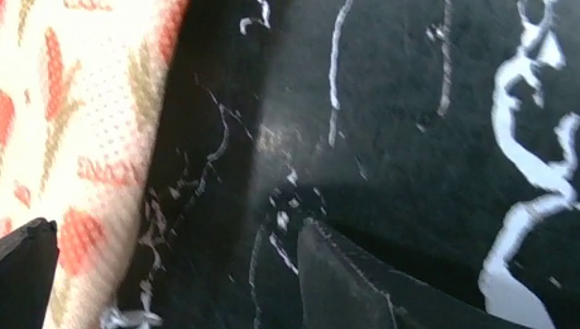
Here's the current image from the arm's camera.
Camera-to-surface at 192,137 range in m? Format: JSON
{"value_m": 0.177}
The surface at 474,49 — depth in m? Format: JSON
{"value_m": 0.128}
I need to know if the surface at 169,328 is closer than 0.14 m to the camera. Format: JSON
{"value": false}
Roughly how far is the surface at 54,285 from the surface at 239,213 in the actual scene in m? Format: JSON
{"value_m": 0.063}
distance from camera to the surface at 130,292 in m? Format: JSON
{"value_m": 0.204}
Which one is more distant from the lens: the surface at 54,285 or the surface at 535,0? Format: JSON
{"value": "surface at 54,285"}
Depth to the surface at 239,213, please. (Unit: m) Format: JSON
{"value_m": 0.170}
